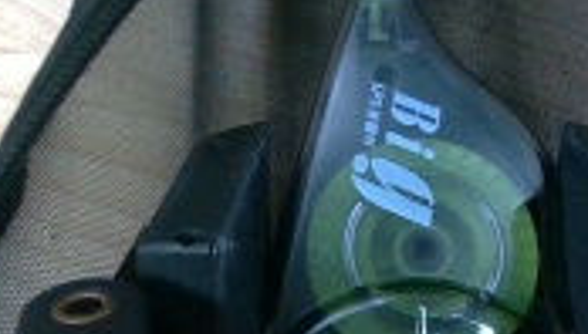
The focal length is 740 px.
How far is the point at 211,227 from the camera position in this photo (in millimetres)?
75

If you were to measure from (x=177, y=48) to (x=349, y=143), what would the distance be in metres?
0.084

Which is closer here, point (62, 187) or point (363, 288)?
point (363, 288)

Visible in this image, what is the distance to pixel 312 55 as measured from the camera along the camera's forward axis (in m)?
0.157

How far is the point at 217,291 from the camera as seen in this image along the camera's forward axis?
7.2 centimetres

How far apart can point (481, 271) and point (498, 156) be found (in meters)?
0.014

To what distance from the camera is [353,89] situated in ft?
0.296

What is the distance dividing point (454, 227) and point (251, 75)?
8.4 cm

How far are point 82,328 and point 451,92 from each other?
50mm

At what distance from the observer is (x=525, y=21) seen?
15.3 centimetres

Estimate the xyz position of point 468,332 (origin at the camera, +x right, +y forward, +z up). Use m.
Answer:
(0.019, 0.079, -0.018)

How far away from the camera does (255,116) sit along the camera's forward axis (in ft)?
0.509

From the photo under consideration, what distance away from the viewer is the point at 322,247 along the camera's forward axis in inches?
3.31

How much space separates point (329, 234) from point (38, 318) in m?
0.032

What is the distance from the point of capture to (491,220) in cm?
8.3

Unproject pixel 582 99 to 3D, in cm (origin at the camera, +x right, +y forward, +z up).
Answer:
(6.0, 14.8, 1.4)

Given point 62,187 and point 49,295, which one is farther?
point 62,187

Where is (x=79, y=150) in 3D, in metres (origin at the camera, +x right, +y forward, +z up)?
(-0.045, 0.158, 0.004)

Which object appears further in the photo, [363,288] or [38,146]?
[38,146]

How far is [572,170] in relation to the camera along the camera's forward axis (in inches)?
3.59
